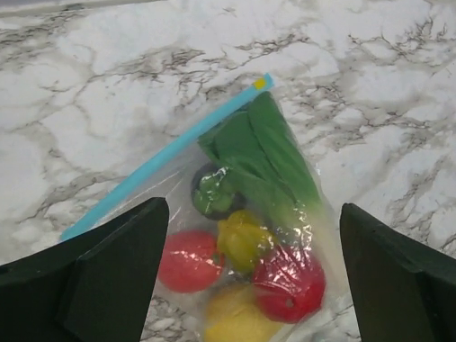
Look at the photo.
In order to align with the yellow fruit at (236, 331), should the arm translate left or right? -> left
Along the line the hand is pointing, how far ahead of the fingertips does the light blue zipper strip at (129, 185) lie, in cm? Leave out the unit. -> 15.3
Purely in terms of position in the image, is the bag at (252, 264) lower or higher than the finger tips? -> lower
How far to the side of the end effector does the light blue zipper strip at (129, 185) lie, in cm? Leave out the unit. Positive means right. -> -14.5
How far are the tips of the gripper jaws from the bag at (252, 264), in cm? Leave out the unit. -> 20.6
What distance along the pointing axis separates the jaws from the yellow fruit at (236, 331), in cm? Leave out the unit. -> 1.4
